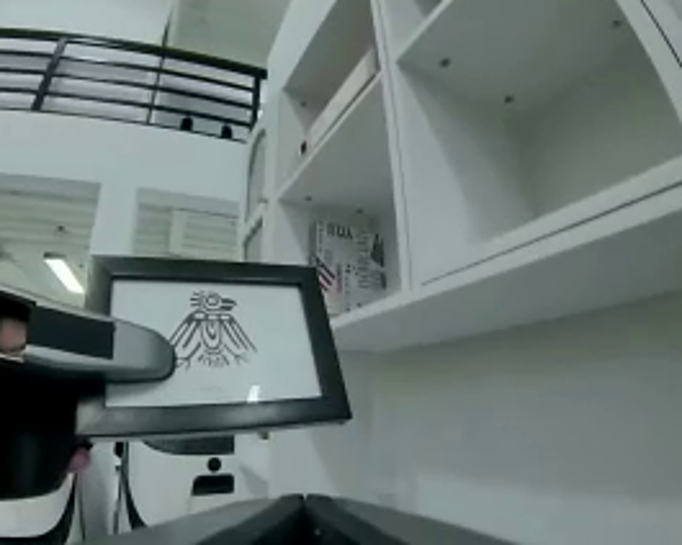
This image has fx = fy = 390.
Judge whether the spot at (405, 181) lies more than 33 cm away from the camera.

yes

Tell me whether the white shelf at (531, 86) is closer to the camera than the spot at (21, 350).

no

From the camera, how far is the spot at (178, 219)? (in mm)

2876

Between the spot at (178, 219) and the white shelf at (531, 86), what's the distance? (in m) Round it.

2.82

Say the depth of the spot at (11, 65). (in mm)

2268

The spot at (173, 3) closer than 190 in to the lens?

yes

